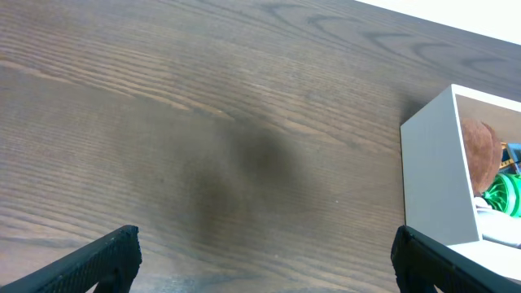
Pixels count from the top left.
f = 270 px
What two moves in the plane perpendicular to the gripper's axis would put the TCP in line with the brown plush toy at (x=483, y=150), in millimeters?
252 mm right; 63 mm down
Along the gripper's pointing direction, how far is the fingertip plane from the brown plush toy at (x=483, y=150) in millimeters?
195 mm
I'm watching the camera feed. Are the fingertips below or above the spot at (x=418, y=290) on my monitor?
above
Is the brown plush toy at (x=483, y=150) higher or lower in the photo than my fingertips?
higher
